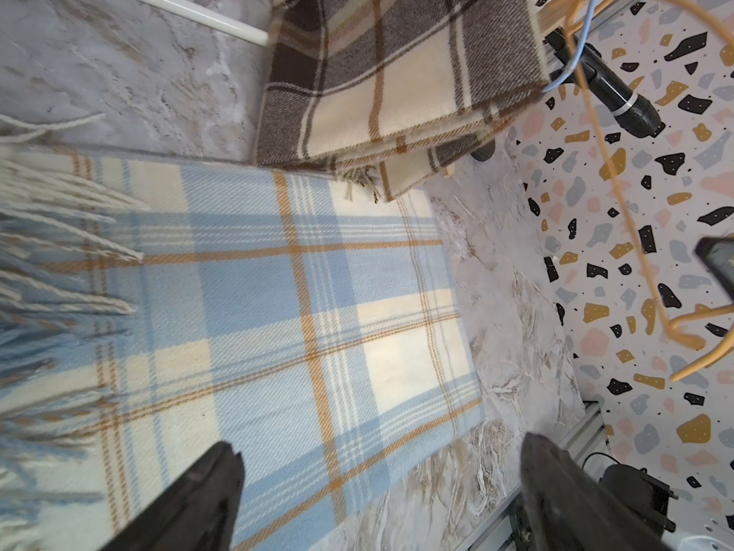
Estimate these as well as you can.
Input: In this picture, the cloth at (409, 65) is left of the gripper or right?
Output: Right
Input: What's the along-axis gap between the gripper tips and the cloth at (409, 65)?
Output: ~9.7 inches
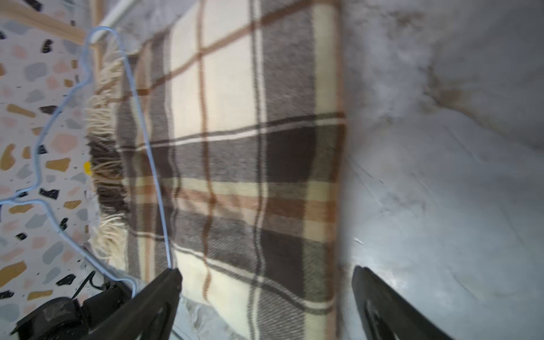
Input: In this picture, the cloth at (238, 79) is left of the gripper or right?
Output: Left
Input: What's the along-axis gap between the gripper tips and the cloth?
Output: ~5.1 inches
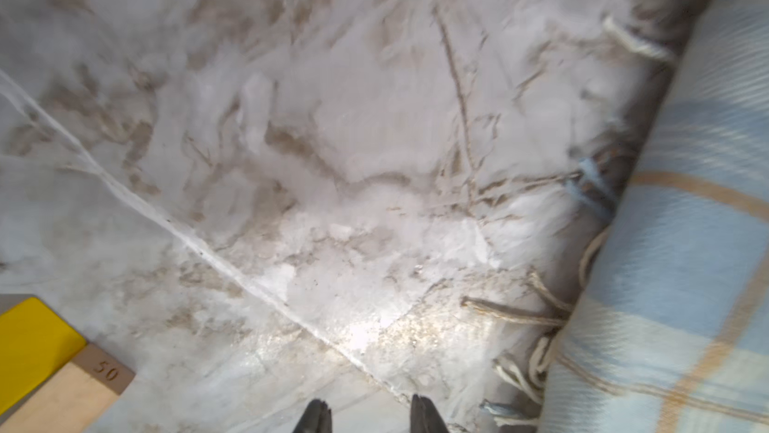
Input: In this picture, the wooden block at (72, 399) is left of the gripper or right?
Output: Left
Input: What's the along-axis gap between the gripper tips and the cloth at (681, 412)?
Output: ~1.5 inches
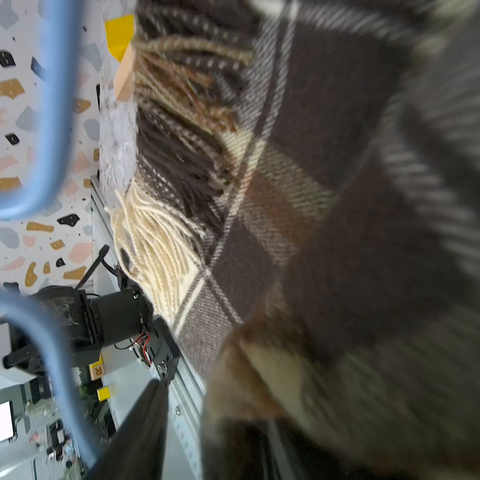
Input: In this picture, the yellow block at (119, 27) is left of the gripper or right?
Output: Left
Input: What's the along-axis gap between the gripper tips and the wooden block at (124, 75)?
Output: ~11.4 inches
